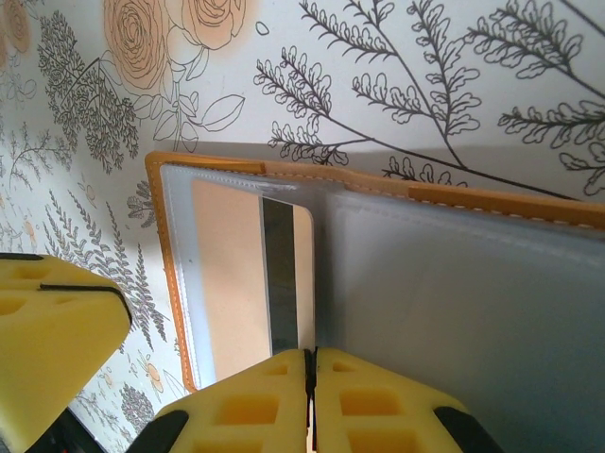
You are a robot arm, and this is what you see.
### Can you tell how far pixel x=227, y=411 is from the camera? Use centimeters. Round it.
7

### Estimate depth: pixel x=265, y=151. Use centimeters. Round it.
10

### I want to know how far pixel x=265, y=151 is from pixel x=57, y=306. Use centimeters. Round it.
7

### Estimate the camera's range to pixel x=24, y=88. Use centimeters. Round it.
20

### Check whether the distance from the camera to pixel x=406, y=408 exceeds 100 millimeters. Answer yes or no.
no

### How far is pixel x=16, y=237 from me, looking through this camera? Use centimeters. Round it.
30

